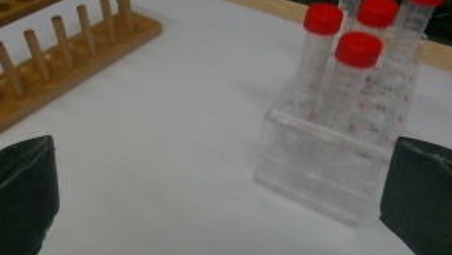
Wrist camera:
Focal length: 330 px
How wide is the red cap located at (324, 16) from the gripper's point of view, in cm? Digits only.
2.0
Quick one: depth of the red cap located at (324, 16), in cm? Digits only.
19.1
